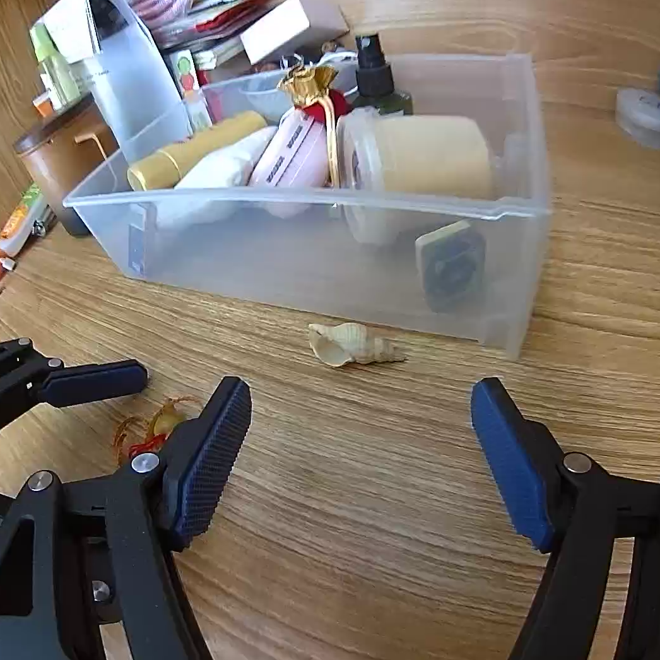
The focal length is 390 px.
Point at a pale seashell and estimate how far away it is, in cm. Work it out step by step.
Pixel: (353, 346)
Endpoints: (309, 345), (393, 344)
Size in pixels = √((393 − 309)² + (345 − 344)²) = 84 px
True size ≈ 3.5 cm
Depth = focal length × true size / size in pixels = 390 × 3.5 / 84 = 16.2 cm
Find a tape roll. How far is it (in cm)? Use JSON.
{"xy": [646, 118], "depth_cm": 22.5}
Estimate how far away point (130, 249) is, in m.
0.201
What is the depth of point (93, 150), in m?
0.249
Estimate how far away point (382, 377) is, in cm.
15.8
